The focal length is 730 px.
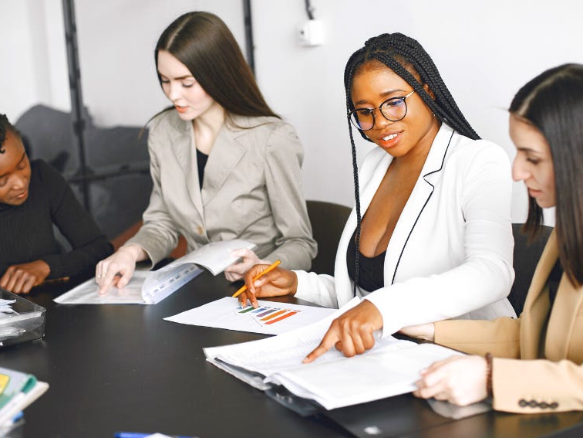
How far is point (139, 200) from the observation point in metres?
3.98

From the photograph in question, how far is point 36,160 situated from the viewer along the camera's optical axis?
99.8 inches

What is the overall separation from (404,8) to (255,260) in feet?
4.48

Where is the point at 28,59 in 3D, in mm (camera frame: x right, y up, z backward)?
(-1322, 800, -3690)

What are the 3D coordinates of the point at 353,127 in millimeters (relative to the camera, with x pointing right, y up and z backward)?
(265, 392, -3112)

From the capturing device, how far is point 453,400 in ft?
3.56

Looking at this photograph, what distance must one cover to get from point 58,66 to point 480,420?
10.4 feet

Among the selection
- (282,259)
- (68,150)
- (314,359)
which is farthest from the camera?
(68,150)

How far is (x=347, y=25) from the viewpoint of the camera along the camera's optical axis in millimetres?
3124

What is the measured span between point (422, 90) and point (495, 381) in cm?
82

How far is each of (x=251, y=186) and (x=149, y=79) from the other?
5.50ft

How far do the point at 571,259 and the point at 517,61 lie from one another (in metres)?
1.41

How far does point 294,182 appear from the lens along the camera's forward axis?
240cm

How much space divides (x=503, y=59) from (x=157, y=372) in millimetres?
1672

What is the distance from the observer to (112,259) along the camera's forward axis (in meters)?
2.03

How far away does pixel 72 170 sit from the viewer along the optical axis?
12.1 feet

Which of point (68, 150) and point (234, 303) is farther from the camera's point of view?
point (68, 150)

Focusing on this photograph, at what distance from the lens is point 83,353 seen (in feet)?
4.88

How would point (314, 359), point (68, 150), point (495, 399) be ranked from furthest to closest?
point (68, 150) > point (314, 359) > point (495, 399)

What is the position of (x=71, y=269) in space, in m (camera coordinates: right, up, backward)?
(-0.67, -0.15, -2.22)

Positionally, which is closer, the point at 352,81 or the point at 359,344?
the point at 359,344

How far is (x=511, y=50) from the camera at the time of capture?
2410 mm

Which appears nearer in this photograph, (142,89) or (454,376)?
(454,376)
